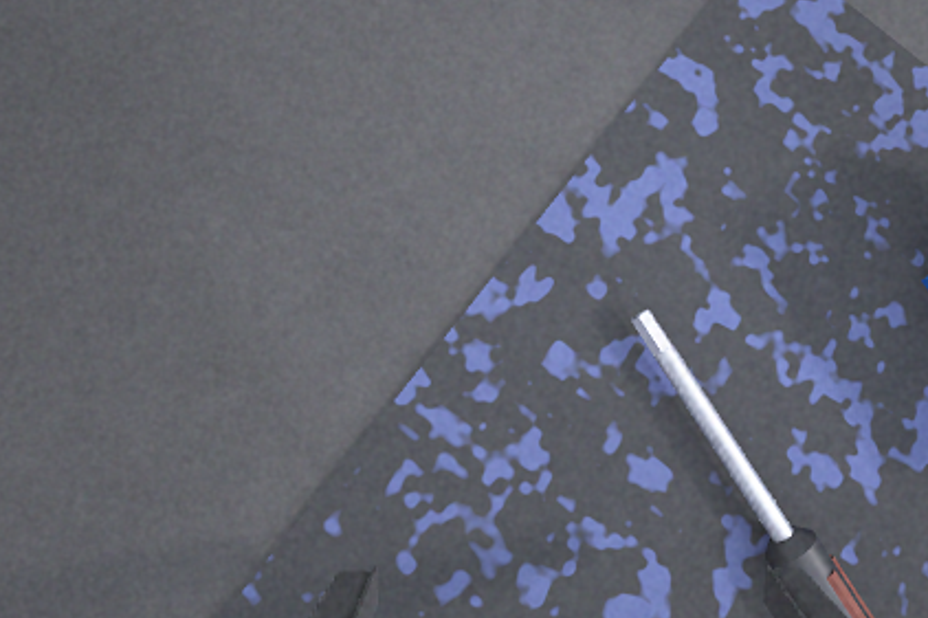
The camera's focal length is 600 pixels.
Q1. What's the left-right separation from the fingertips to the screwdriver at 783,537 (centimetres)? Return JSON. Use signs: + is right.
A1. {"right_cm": 5.0}

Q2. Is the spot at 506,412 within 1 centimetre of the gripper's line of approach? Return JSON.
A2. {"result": false}

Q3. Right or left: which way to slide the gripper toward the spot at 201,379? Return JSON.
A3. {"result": "left"}

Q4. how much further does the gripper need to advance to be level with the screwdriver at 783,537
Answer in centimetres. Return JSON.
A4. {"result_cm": 2.2}

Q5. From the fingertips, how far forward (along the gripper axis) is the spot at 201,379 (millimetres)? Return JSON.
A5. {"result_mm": 27}

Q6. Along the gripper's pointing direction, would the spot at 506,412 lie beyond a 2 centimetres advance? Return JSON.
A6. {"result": true}

